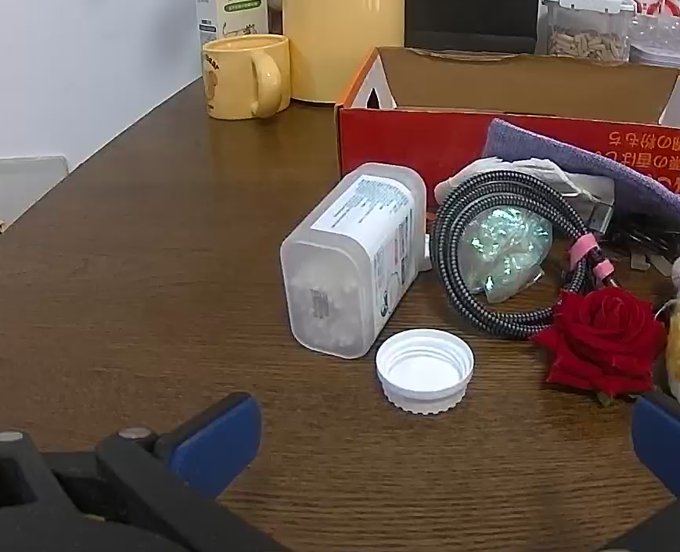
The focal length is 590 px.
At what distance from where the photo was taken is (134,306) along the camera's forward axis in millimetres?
322

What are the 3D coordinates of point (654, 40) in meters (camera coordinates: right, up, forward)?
(0.436, 0.338, 0.694)

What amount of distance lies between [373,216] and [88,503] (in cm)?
19.0

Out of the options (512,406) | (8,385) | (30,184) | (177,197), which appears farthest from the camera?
(30,184)

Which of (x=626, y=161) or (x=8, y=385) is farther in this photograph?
(x=626, y=161)

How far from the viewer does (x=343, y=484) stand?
0.213 meters

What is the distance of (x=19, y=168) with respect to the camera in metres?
1.043

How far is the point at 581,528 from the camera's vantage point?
184 mm

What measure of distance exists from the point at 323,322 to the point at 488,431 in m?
0.088

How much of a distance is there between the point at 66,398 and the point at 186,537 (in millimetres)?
222

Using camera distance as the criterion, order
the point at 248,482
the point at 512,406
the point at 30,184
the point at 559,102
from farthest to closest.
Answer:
the point at 30,184 > the point at 559,102 > the point at 512,406 > the point at 248,482

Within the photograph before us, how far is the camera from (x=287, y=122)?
589mm

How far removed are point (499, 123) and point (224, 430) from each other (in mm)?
241

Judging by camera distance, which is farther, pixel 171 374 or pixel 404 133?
pixel 404 133

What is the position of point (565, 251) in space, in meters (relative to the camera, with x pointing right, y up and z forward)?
(0.138, 0.015, 0.342)

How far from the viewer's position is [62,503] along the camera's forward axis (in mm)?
75

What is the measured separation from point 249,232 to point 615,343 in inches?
9.64

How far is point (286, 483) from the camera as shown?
0.215 metres

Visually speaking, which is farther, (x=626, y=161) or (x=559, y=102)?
(x=559, y=102)

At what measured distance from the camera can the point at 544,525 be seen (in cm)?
18.7

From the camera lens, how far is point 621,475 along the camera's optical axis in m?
0.200

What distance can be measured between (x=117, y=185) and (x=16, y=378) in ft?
0.783

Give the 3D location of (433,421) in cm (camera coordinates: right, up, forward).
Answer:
(3.8, -6.1, 23.7)
